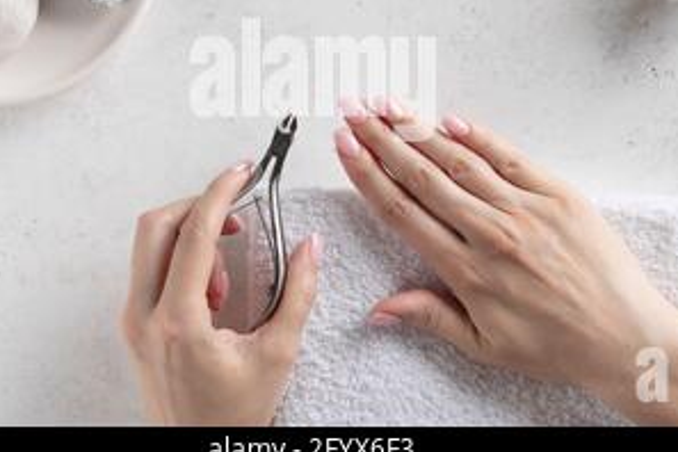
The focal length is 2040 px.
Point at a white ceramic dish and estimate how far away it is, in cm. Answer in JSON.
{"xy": [60, 10], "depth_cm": 98.1}
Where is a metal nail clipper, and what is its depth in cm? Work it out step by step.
Position in the image: (275, 206)
Opposite edges: (265, 320), (288, 115)
Size in the image = sqrt((288 - 265)^2 + (320 - 115)^2) = 206 px
Real size ≈ 9.5 cm
Distance = focal length * real size / size in the image = 2040 * 9.5 / 206 = 94.1 cm
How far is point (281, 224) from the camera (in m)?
0.936
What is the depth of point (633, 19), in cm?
99.7
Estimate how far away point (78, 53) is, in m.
0.975
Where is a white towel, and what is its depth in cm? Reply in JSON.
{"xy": [446, 377], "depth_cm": 92.9}
